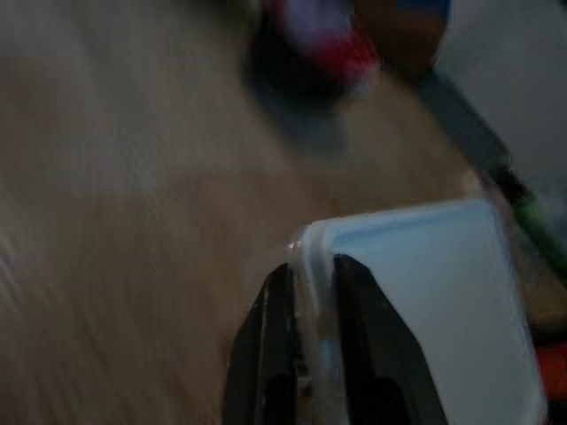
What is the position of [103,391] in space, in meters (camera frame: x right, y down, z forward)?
(-0.064, 0.066, 0.127)

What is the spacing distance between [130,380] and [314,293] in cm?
8.4

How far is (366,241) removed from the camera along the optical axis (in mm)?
125

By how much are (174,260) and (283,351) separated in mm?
117

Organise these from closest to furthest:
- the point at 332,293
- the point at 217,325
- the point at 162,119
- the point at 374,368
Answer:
the point at 374,368
the point at 332,293
the point at 217,325
the point at 162,119

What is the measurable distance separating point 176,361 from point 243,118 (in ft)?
0.655

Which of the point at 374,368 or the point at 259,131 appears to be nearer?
the point at 374,368

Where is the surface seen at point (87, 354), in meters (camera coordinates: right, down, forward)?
(-0.072, 0.055, 0.131)

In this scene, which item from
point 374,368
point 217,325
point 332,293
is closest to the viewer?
point 374,368

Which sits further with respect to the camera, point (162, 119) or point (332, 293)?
point (162, 119)

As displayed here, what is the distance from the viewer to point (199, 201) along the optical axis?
21.0cm

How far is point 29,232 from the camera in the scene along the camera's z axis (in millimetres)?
144

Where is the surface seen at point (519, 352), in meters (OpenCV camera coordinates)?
(0.112, 0.070, 0.169)

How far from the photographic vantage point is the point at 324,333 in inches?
3.92

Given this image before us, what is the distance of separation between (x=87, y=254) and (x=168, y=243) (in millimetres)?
38

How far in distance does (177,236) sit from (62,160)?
65 mm

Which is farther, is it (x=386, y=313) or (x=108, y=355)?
(x=108, y=355)

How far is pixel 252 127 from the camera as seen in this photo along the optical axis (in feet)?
0.961

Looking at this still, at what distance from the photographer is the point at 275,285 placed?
0.089 meters

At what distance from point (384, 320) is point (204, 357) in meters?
0.104

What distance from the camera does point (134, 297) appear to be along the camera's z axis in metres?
0.153

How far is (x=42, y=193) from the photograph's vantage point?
15.7cm

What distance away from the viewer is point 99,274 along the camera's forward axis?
15.0 centimetres
